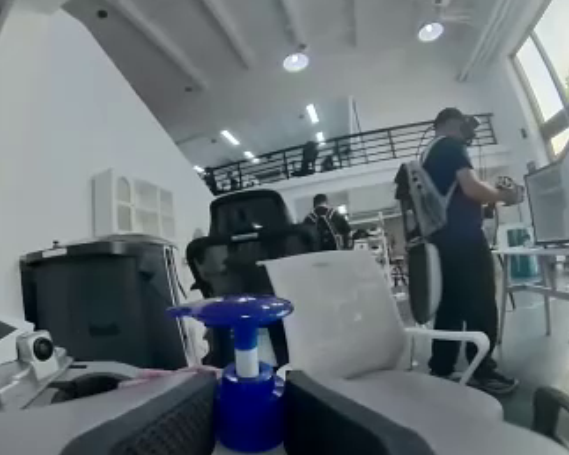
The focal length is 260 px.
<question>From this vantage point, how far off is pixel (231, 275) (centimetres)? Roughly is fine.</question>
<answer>That's 97 cm.</answer>
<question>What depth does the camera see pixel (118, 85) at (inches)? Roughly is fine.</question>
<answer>100 in, roughly.</answer>
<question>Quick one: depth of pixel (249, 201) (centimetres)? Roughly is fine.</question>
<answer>93 cm.</answer>
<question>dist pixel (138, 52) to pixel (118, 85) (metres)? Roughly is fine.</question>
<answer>2.96 m</answer>
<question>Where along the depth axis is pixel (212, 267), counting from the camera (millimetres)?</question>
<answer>Approximately 970 mm.</answer>
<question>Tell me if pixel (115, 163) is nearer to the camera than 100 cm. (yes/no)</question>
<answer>No.</answer>
